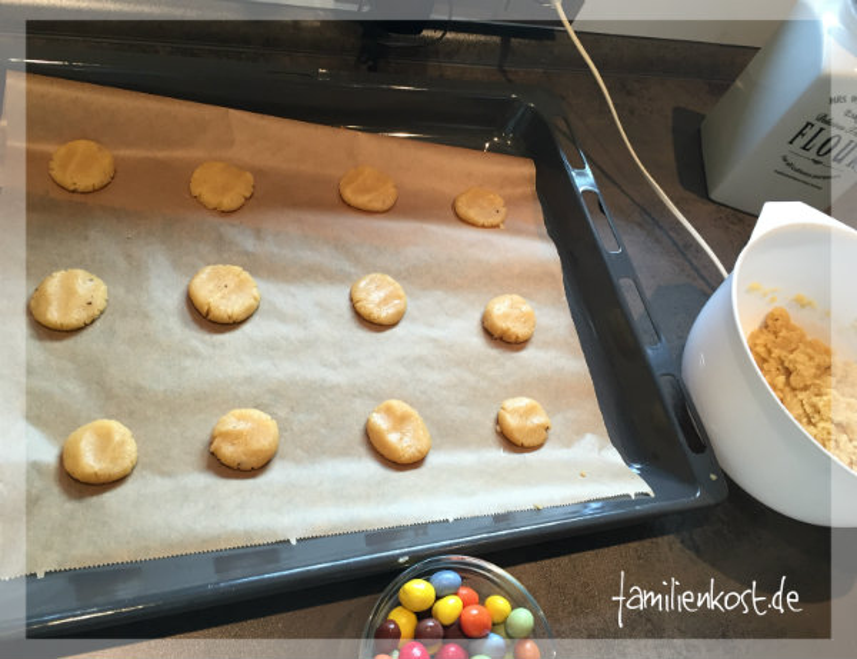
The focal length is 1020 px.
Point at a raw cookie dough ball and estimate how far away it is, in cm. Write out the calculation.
Position in the image: (69, 299)
Opposite edges: (30, 309), (106, 290)
Apparent size = sqrt((106 - 30)^2 + (309 - 290)^2) = 78 px
True size ≈ 4.8 cm
Depth = focal length * true size / apparent size = 1020 * 4.8 / 78 = 62.8 cm
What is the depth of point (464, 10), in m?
0.825
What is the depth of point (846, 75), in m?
0.712
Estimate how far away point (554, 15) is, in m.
0.841
